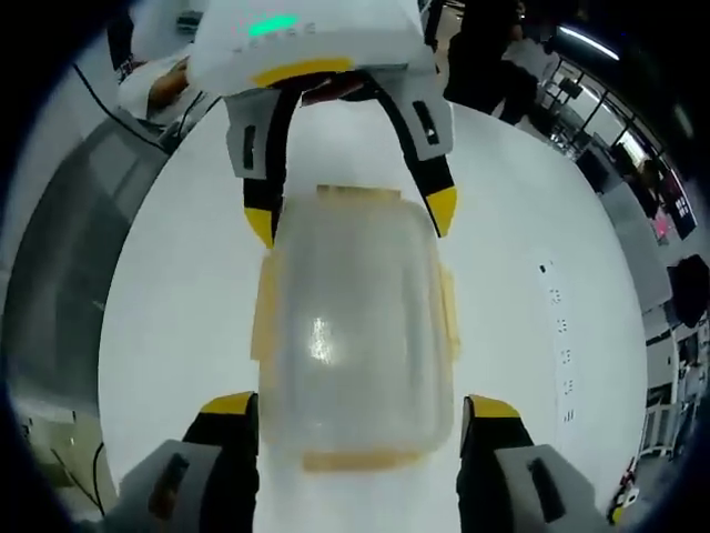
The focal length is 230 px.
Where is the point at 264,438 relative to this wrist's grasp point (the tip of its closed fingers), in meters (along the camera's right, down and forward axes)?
(-0.087, 0.071, 0.022)

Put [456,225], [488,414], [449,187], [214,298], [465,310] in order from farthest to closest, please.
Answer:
[456,225] > [465,310] > [214,298] > [449,187] > [488,414]

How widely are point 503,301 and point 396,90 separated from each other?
0.231 meters

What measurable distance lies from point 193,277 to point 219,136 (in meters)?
0.278

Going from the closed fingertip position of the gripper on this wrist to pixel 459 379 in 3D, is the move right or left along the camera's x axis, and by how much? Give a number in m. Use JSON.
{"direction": "right", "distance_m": 0.083}

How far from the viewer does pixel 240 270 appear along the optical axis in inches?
8.15

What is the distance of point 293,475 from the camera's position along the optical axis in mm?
141

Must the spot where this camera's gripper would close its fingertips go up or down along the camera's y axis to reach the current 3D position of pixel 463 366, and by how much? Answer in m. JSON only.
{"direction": "down", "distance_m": 0.023}

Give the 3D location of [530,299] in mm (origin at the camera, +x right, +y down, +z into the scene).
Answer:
(214, 19, 230)

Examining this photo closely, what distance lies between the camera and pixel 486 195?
290 millimetres

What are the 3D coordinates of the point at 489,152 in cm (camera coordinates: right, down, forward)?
(26.0, -25.6, 35.0)

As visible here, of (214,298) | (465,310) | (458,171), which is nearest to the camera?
(214,298)

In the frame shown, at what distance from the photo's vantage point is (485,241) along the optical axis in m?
0.254

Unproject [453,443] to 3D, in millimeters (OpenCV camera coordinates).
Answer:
(88, 146, 163)

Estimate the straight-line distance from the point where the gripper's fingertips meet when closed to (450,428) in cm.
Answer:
11.1

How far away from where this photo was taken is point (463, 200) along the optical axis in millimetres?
276

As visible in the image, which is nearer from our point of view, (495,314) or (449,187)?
(449,187)

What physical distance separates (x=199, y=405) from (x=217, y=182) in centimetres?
26.6

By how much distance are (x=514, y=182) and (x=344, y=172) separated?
0.306 m

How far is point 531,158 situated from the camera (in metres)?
0.393

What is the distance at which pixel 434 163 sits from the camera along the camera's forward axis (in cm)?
11.5

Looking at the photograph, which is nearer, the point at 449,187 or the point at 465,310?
the point at 449,187

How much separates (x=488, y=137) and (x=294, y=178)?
1.435 ft

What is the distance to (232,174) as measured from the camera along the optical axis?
256mm

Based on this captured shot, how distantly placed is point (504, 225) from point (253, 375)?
0.345 meters

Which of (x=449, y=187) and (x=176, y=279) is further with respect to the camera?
(x=176, y=279)

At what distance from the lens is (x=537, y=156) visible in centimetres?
41.1
